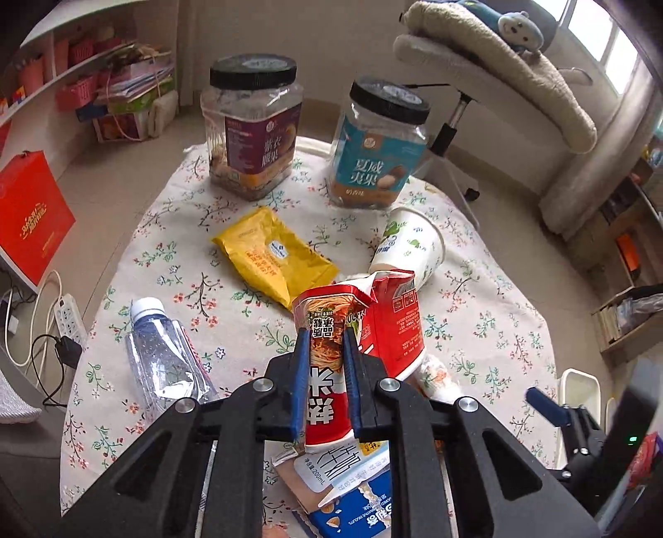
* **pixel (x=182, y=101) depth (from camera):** 830 mm
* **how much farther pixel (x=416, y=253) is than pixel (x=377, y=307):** 74 mm
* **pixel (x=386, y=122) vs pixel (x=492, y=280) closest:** Pixel (x=386, y=122)
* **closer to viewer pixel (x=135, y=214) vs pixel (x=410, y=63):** Pixel (x=410, y=63)
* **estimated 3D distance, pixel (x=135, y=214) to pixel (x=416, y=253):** 735 mm
